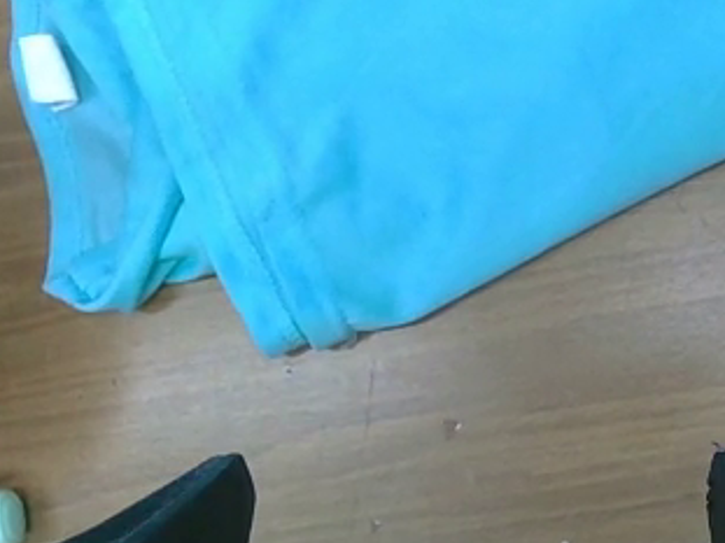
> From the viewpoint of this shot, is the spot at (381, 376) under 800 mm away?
yes
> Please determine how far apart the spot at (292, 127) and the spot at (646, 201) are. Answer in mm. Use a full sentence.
The direct distance between the spot at (292, 127) and the spot at (646, 201) works out to 130 mm.
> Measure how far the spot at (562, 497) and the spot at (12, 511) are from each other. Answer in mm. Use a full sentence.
The distance of the spot at (562, 497) from the spot at (12, 511) is about 216 mm.
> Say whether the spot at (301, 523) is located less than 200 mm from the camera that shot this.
no
